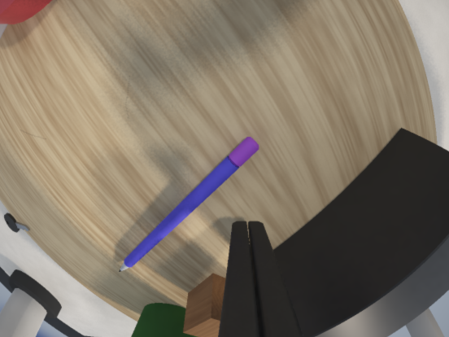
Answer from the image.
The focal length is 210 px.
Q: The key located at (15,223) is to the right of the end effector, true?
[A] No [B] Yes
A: [A]
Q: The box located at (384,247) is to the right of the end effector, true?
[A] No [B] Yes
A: [B]
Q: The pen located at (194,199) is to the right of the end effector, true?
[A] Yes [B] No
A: [B]
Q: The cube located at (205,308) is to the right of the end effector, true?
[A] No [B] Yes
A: [A]
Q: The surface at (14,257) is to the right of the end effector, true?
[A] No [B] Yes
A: [A]
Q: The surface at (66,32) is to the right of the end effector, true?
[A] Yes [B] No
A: [B]
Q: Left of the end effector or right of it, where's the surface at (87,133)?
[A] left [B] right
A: [A]
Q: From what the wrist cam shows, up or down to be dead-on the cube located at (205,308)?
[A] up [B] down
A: [B]
